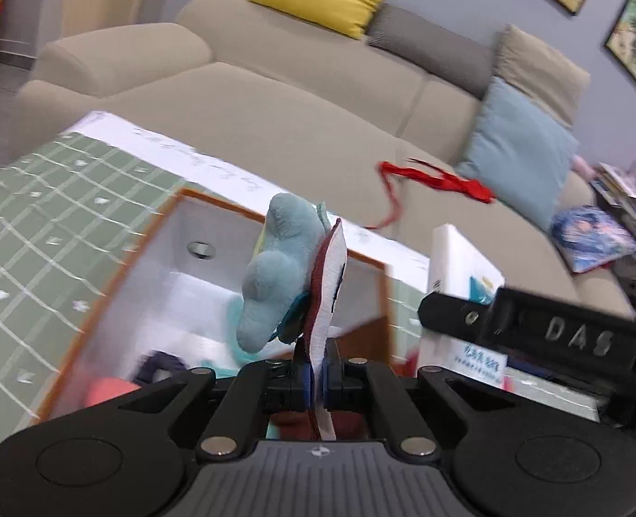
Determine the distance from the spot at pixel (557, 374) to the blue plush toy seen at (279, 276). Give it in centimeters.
~9 centimeters
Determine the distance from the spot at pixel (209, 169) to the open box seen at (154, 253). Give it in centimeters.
~29 centimeters
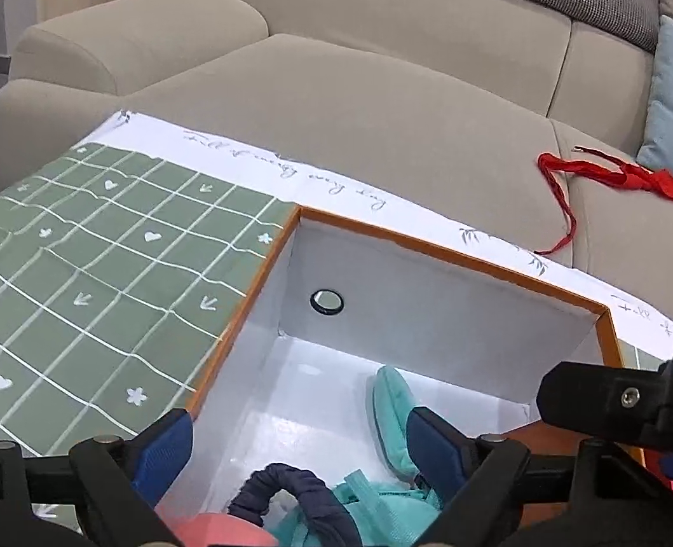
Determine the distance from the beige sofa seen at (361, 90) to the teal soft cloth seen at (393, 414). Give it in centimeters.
~65 centimeters
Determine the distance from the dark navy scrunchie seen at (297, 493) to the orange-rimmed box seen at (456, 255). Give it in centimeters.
~16 centimeters
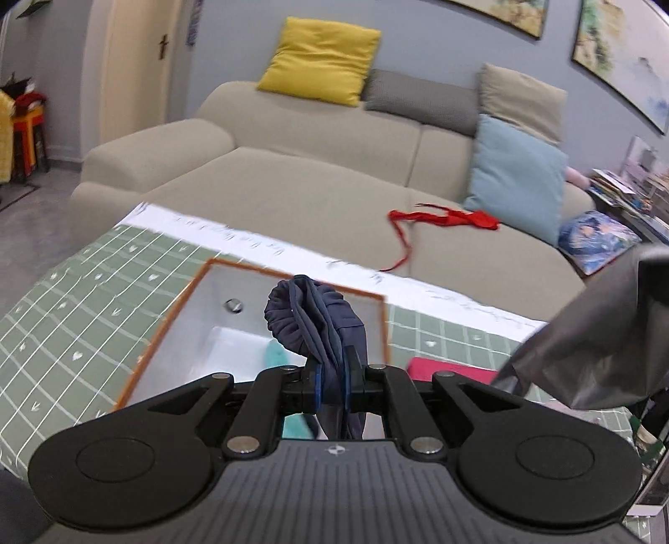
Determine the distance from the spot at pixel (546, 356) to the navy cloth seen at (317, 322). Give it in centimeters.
~9 centimeters
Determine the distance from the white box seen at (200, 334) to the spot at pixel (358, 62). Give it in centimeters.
~122 centimeters
